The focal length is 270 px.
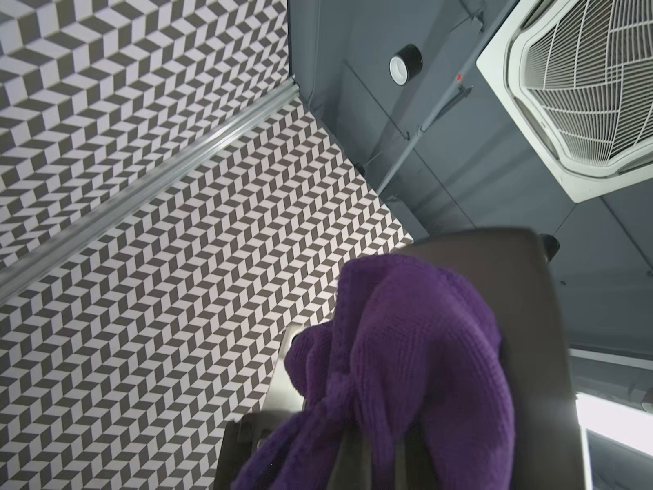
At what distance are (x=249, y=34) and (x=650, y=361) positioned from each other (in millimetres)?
2251

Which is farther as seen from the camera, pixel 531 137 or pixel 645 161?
pixel 531 137

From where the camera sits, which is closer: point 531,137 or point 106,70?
point 106,70

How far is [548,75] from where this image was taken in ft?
2.654

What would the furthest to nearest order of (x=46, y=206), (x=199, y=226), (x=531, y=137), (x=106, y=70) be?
1. (x=531, y=137)
2. (x=199, y=226)
3. (x=46, y=206)
4. (x=106, y=70)

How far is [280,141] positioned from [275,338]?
46.5 centimetres

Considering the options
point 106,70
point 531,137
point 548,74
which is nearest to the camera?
point 106,70

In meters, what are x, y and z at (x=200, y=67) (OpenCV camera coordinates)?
(-0.219, -0.293, 0.520)

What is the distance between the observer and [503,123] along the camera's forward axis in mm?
1325

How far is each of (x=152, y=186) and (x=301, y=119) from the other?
38.3 cm

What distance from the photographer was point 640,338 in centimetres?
134.0

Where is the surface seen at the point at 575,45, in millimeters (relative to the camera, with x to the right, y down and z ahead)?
(705, -530, 723)

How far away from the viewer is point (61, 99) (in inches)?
16.00

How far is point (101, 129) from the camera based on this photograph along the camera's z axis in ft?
1.574

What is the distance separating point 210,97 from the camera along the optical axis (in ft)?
1.936

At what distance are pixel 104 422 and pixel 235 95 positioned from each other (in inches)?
27.09

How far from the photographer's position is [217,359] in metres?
0.644

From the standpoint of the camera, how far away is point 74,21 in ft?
1.166

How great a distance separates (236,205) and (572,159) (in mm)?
1097

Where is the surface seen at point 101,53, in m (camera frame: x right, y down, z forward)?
(-0.291, -0.234, 0.399)

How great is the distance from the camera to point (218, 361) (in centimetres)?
64.4

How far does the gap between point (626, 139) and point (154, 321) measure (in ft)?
4.399

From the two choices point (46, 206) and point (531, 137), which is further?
point (531, 137)
